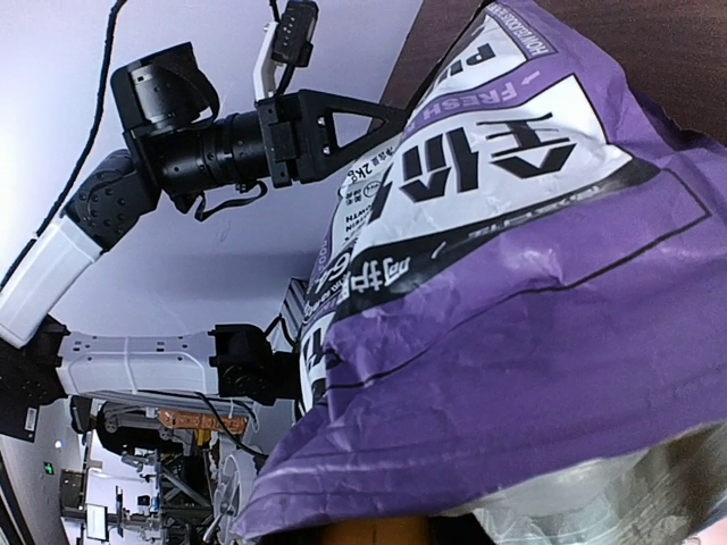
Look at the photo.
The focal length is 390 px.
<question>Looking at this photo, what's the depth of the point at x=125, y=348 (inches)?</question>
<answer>14.7 in from the camera.</answer>
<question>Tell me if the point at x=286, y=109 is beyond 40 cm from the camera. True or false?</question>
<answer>false</answer>
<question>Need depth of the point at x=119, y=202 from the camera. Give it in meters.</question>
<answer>I'd estimate 0.262 m.</answer>
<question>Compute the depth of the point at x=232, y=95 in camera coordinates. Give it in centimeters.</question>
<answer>It's roughly 50.2 cm from the lens.</answer>
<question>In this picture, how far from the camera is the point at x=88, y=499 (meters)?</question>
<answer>Roughly 2.277 m from the viewpoint.</answer>
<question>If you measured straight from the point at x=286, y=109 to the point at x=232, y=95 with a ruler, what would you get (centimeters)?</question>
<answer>I get 31.7 cm.</answer>
